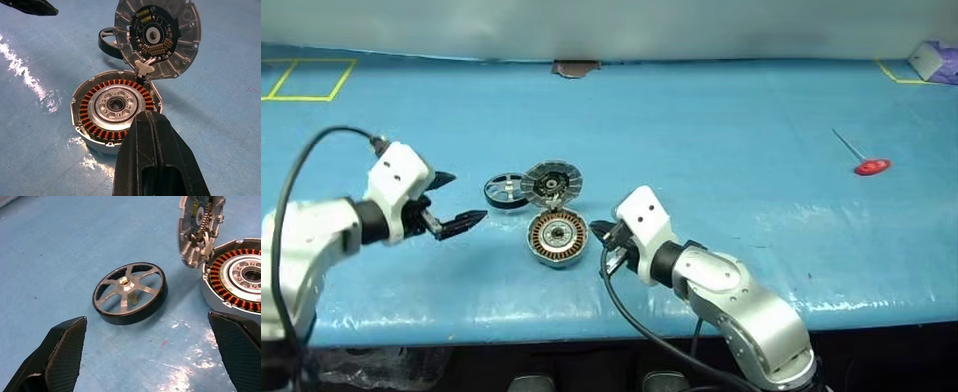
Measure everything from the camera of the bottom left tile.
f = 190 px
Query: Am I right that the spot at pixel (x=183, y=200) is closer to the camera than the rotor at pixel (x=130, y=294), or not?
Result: yes
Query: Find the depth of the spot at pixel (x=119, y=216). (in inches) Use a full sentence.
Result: Measured from the camera, the spot at pixel (x=119, y=216) is 12.4 in away.
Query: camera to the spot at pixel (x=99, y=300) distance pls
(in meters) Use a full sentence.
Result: From where the picture was taken, the spot at pixel (x=99, y=300) is about 0.207 m away.
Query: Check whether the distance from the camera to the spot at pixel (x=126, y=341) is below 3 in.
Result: no
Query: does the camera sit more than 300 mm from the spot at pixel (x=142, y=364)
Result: no
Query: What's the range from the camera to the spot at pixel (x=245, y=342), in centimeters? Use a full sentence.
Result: In this image, the depth of the spot at pixel (x=245, y=342) is roughly 7.2 cm.
